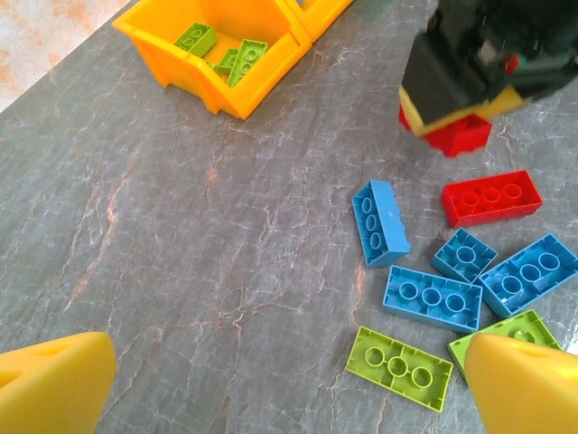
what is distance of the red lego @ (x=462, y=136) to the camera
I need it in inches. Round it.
10 inches
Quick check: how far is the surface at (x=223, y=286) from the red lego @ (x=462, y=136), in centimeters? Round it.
22 centimeters
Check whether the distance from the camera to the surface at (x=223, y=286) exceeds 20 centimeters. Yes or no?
yes
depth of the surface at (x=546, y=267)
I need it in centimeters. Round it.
26 centimeters
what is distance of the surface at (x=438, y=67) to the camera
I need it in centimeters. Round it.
22 centimeters
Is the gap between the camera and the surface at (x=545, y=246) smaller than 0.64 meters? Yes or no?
yes
